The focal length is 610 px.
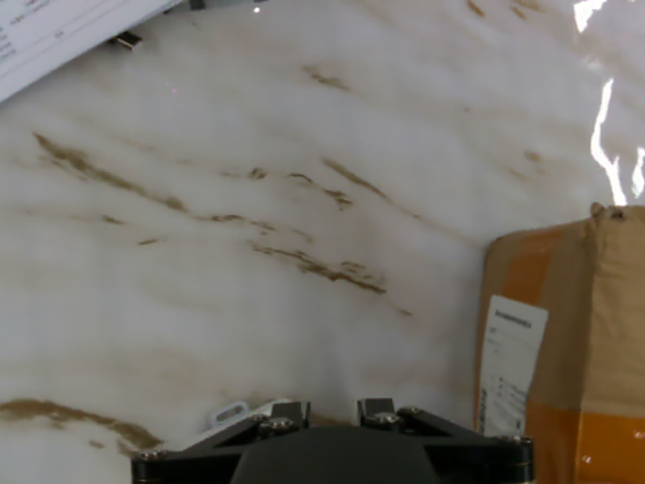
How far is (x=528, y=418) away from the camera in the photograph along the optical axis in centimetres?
28.8

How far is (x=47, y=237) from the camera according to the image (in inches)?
14.42

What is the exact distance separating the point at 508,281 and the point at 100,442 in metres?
0.26

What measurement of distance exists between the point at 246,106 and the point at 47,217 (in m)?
0.14

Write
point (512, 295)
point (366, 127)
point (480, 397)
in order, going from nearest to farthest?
point (512, 295)
point (480, 397)
point (366, 127)

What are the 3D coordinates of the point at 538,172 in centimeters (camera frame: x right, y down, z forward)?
(14.8, -4.7, 41.3)

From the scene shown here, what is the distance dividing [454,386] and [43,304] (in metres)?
0.26

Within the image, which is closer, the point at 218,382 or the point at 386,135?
the point at 218,382

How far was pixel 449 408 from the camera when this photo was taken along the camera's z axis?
387mm

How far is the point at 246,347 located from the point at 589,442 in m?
0.20

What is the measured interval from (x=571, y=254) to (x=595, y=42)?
223 mm

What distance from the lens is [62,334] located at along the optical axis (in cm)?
36.1

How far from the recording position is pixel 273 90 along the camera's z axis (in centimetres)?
39.5

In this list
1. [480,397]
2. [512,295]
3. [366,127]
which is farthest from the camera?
[366,127]

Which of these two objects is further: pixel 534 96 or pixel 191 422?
pixel 534 96

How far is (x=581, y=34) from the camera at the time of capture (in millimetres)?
430

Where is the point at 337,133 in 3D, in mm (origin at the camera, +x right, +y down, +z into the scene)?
(10, -71, 398)

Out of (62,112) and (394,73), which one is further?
(394,73)

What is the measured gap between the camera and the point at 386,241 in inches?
15.50

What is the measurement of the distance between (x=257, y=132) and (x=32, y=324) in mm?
176

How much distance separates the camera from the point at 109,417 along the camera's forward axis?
1.179ft

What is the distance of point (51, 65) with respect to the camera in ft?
1.22

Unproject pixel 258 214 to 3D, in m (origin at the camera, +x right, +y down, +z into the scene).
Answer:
(-0.040, -0.017, 0.385)
